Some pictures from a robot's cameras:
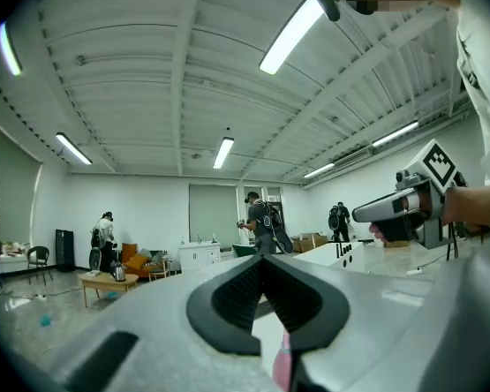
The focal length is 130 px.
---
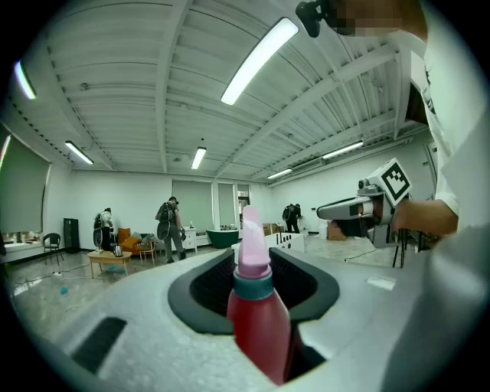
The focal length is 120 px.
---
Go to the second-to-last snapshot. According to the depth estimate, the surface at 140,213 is 10.4 ft from the camera.
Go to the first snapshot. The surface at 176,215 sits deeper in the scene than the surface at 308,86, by 7.0 ft.
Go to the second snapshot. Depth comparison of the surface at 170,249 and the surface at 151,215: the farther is the surface at 151,215.
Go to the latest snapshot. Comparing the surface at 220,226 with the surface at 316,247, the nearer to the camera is the surface at 316,247.
